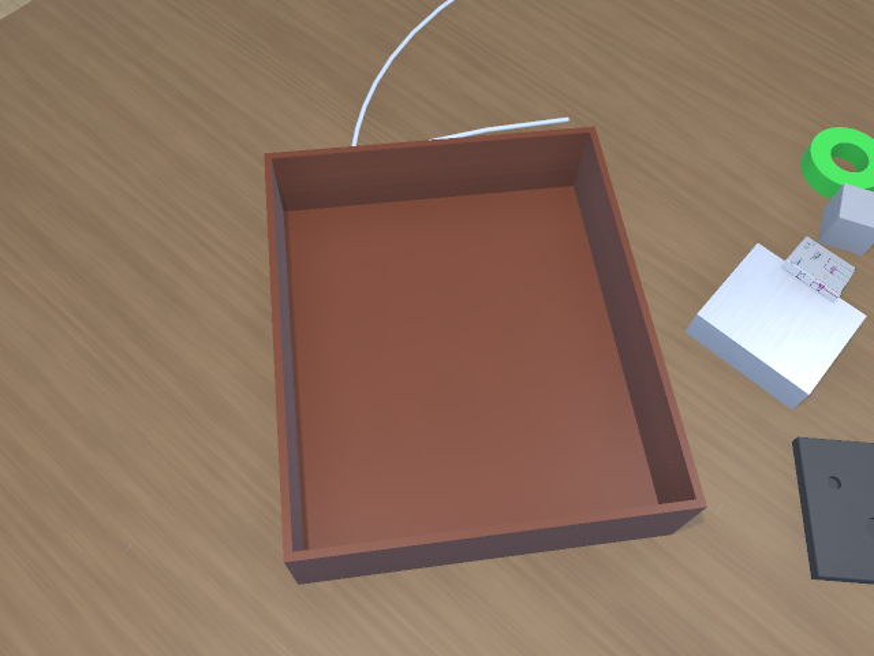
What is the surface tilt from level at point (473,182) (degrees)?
approx. 90°

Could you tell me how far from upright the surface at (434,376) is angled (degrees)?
approx. 90°

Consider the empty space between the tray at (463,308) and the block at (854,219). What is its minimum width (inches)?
approx. 7.3 inches

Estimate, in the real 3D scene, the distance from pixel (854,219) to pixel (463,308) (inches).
approx. 12.3 inches

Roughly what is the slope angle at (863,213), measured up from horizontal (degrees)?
approx. 0°

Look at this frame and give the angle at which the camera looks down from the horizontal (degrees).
approx. 62°

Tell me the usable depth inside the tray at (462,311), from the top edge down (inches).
approx. 2.6 inches

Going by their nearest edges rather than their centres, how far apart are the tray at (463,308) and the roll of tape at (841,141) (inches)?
approx. 7.7 inches

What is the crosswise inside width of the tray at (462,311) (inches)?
approx. 9.4 inches

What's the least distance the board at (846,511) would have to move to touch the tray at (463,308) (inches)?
approx. 3.6 inches

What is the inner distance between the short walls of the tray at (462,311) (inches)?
approx. 11.2 inches

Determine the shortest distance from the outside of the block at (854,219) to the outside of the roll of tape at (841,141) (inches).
approx. 0.5 inches

